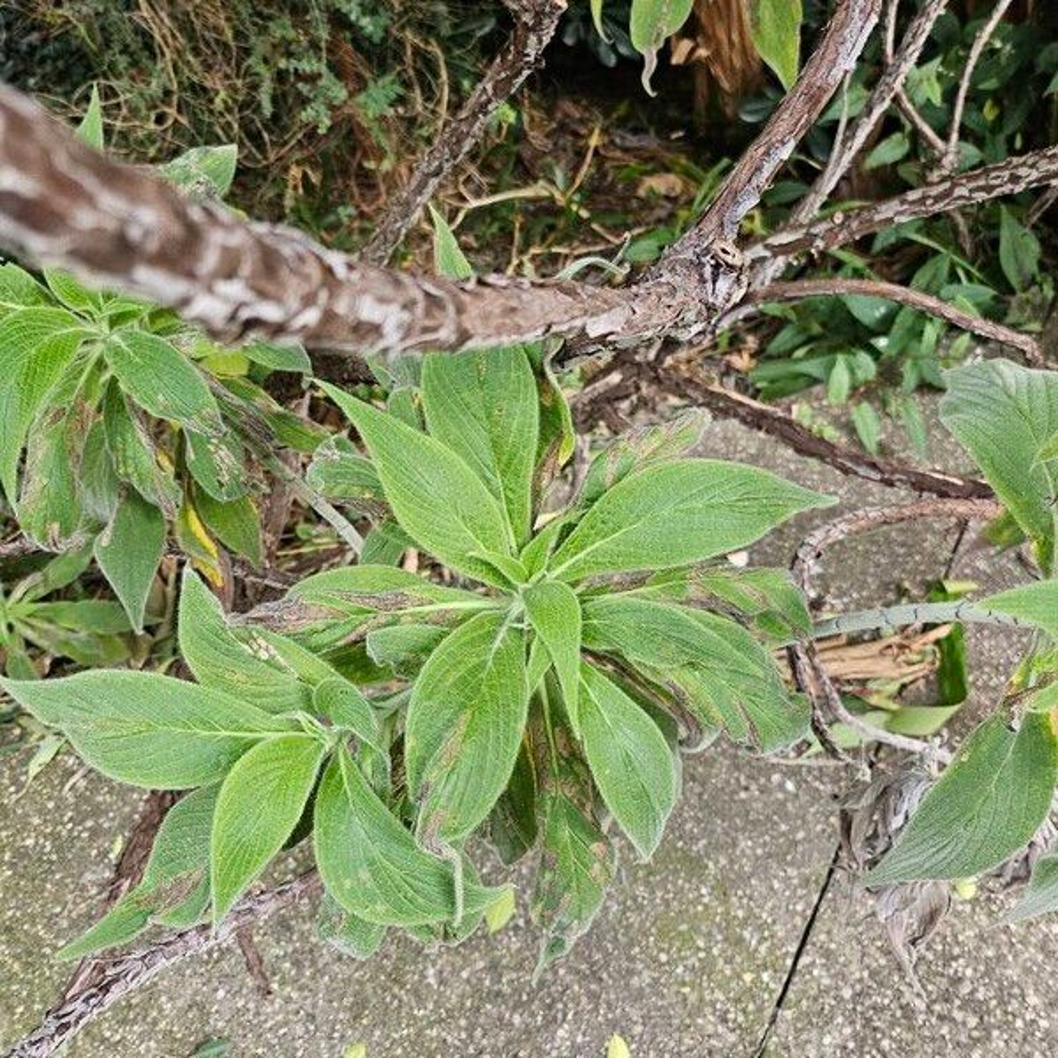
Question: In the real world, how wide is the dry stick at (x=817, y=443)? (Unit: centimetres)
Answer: About 1.6 centimetres

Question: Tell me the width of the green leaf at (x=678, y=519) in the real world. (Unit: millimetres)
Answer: About 56 millimetres

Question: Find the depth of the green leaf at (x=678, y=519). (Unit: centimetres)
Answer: About 91.8 centimetres

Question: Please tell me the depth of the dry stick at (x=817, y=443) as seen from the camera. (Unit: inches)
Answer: About 48.0 inches

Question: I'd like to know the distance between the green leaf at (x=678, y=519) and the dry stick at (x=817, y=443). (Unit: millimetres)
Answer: About 335 millimetres

